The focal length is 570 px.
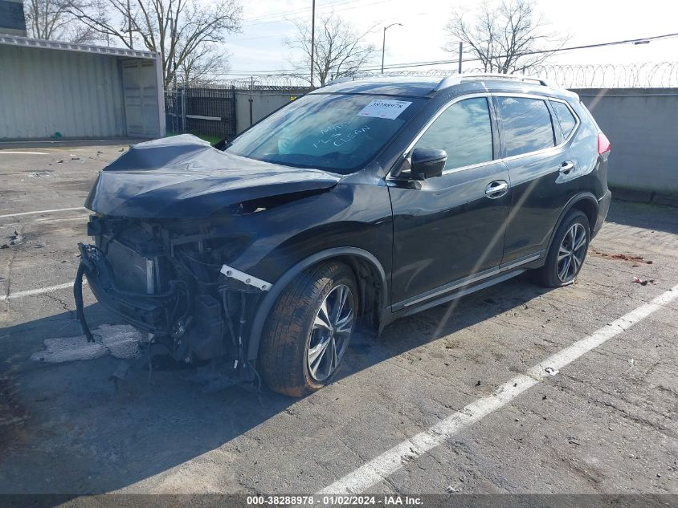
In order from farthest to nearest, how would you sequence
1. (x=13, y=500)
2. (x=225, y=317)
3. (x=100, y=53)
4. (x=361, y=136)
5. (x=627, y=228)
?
(x=100, y=53), (x=627, y=228), (x=361, y=136), (x=225, y=317), (x=13, y=500)

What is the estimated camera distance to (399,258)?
3.88m

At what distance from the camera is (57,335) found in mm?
4323

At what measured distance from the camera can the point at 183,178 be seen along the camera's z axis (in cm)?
336

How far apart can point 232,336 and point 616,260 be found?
570 cm

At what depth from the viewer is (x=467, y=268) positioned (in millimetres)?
4493

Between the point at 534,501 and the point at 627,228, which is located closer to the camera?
the point at 534,501

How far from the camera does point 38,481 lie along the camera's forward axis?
278 cm

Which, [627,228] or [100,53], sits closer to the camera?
[627,228]

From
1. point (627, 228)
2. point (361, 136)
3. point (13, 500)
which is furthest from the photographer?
point (627, 228)

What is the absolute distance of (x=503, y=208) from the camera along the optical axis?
4.62 meters

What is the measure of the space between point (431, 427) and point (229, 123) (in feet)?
67.6

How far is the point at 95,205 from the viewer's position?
11.1 ft

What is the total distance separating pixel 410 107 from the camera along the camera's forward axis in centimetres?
416

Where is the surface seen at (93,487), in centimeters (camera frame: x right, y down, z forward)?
(-118, 113, 276)

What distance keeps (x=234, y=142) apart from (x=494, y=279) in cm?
250

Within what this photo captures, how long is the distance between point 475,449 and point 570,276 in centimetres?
336

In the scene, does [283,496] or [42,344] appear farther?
[42,344]

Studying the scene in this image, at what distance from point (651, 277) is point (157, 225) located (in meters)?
5.60

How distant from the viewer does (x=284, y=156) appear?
4199mm

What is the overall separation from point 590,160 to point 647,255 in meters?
2.56

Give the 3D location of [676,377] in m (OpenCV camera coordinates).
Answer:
(2.41, 0.88, 4.10)

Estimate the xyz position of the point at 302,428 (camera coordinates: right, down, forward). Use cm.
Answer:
(-21, 101, 331)
